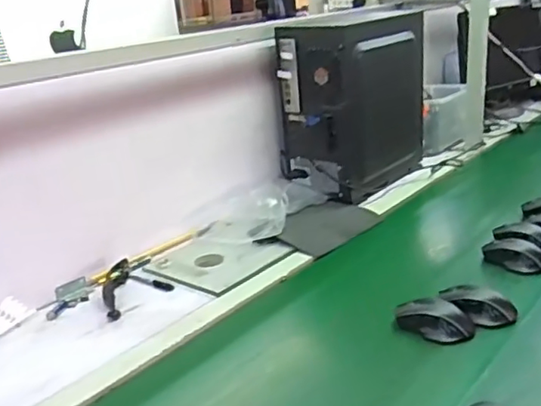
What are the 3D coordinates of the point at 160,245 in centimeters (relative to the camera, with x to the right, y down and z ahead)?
(-22.0, 8.6, 121.3)

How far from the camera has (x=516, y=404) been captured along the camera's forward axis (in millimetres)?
703

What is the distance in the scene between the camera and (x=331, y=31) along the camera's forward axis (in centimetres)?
124.9

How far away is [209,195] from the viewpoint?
1302mm

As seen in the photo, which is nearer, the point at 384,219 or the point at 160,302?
the point at 160,302

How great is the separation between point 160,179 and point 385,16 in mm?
669

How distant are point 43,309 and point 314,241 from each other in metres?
0.510

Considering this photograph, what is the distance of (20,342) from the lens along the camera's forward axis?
3.149ft

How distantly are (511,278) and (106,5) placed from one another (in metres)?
0.949

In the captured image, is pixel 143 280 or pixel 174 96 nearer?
pixel 143 280

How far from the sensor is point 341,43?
4.107 ft

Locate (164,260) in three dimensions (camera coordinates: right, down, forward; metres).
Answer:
(-0.204, 0.112, 1.164)

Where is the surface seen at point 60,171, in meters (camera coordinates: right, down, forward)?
(-0.367, -0.054, 1.071)

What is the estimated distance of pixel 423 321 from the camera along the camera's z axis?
862 mm

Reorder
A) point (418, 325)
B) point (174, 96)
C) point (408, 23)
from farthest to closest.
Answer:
point (408, 23)
point (174, 96)
point (418, 325)

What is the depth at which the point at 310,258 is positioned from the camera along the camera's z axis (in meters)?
1.125

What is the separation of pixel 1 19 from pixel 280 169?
0.623 metres

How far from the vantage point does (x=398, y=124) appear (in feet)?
4.753

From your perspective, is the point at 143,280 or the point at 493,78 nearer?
the point at 143,280

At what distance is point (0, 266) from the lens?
40.29 inches

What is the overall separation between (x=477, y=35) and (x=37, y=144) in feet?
3.825

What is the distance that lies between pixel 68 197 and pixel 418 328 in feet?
2.122

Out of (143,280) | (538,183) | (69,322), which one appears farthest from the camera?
(538,183)
